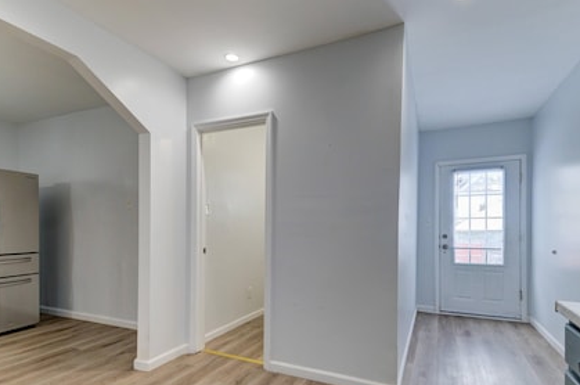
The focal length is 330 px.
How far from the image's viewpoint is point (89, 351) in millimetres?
3013

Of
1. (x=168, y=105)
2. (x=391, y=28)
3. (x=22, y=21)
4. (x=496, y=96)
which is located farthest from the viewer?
(x=496, y=96)

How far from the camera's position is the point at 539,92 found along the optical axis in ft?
11.8

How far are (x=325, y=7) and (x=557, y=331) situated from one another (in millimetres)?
3658

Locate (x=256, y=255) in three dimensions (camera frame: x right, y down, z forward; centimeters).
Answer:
(-44, 88, 437)

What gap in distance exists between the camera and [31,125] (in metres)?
4.72

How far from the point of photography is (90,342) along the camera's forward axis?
3.24 m

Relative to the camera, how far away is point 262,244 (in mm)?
4508

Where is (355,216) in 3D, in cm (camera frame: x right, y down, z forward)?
(49, 20, 244)

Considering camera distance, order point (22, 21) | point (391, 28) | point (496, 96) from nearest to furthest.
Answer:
point (22, 21) → point (391, 28) → point (496, 96)

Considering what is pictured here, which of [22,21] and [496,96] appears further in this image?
[496,96]

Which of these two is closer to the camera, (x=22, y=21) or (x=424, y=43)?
(x=22, y=21)

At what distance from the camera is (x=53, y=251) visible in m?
4.39

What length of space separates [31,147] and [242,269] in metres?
3.45

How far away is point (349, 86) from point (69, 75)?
2.66 metres

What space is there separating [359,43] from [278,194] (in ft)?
4.19

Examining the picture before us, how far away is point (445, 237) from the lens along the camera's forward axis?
4628mm

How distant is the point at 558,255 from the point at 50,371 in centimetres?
472

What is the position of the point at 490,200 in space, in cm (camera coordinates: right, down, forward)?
(273, 13, 446)

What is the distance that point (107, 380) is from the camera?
242 centimetres

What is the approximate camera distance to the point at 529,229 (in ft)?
13.8

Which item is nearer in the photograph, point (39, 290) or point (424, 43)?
point (424, 43)

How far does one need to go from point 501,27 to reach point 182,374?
11.8 ft
